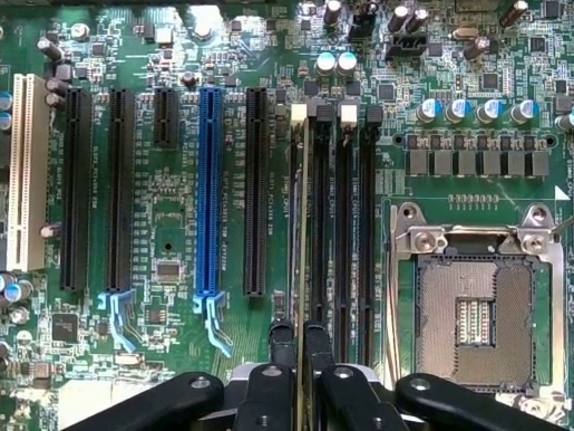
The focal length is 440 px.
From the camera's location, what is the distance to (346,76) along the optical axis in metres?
0.20

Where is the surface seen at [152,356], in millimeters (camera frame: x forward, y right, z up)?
(196, -61, -64)

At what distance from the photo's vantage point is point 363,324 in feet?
0.64

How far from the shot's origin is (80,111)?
19.1 centimetres

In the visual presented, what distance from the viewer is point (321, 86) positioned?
0.653ft

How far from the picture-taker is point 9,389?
0.637 feet

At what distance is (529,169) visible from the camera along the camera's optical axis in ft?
0.64

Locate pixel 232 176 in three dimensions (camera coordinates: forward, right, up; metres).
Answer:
(0.197, -0.025, 0.017)

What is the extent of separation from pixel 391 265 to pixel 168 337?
0.10 m

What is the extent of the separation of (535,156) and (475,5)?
7.2cm

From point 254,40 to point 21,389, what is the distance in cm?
19.3

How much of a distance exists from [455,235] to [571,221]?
0.146 ft

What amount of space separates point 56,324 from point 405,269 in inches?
6.28

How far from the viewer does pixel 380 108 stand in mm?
181

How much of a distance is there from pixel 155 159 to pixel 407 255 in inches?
4.75

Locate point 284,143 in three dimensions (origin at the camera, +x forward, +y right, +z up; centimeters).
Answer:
(19.7, -0.1, 3.2)

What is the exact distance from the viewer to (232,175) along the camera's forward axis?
0.648 ft

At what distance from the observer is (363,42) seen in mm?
200
